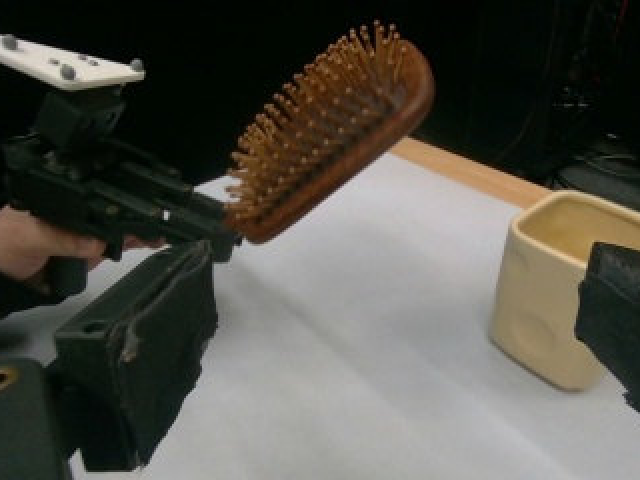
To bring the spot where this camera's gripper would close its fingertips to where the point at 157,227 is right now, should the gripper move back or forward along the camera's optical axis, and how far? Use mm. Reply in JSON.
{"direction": "forward", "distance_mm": 144}

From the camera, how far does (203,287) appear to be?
0.291ft

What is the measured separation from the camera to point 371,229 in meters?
0.48

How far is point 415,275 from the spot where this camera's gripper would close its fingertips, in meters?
0.31

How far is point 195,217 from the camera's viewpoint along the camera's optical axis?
0.26 meters

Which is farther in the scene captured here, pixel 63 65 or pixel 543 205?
pixel 543 205

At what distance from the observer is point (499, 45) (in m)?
1.37

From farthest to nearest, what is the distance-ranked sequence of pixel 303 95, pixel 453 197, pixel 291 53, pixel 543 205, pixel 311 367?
pixel 291 53
pixel 453 197
pixel 311 367
pixel 543 205
pixel 303 95

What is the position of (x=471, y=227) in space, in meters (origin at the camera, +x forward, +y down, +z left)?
(0.465, -0.014, -0.165)

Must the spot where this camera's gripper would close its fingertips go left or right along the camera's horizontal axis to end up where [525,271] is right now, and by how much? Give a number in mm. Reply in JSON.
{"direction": "right", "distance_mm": 115}

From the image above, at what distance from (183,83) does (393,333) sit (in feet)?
3.50

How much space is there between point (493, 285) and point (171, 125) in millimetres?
1076

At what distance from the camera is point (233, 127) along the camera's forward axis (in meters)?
1.34

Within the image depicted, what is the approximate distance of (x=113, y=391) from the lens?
0.210 ft

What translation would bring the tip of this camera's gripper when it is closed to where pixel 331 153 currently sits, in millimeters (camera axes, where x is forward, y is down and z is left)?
(96, -48, 11)

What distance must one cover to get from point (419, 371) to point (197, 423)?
162 millimetres

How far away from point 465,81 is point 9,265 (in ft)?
4.93

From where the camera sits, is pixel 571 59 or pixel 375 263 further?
pixel 571 59

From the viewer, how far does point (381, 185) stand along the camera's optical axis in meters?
0.55

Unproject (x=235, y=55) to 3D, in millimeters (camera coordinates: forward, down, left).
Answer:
(1242, -522, 237)

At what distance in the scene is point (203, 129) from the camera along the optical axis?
128.7 cm

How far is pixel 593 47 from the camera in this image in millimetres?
1623

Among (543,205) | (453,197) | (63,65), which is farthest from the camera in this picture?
(453,197)

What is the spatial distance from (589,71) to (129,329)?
2.08m

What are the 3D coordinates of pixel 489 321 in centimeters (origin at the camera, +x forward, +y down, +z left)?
(35.3, 6.8, -14.1)

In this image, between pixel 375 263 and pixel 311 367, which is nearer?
pixel 311 367

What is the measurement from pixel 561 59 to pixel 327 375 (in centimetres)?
143.9
